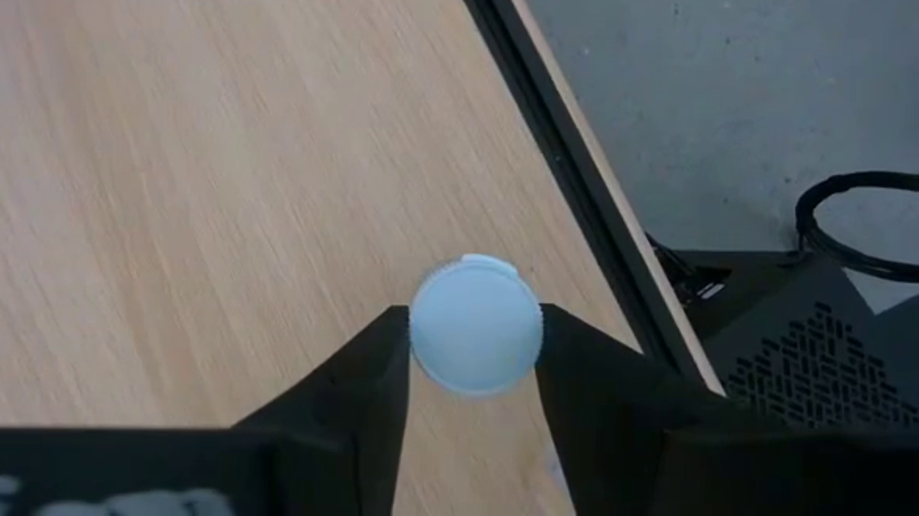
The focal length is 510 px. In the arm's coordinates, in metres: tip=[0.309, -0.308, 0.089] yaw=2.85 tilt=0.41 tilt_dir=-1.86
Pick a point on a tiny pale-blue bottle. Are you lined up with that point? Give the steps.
Tiny pale-blue bottle: pixel (476, 341)
Where the gripper would land: (469, 325)
Offset right in the image ≈ 0.000 m
Offset up in the image ≈ -0.002 m
Image right, in the arm's axes = (cos(yaw), sin(yaw)) = (cos(2.85), sin(2.85)) = (-0.958, 0.287)
Image up, in the arm's axes = (-sin(yaw), cos(yaw)) = (-0.287, -0.958)
Move = offset right * image right + offset up * image up = 0.000 * (-0.958, 0.287) + (-0.002) * (-0.287, -0.958) = (0.001, 0.002) m
Goal = tip + move = (0.309, -0.308) + (0.001, 0.002) = (0.310, -0.306) m
Distance to move = sqrt(0.001^2 + 0.002^2) = 0.002 m
Lined up (within 0.02 m)? 0.002 < 0.02, so yes
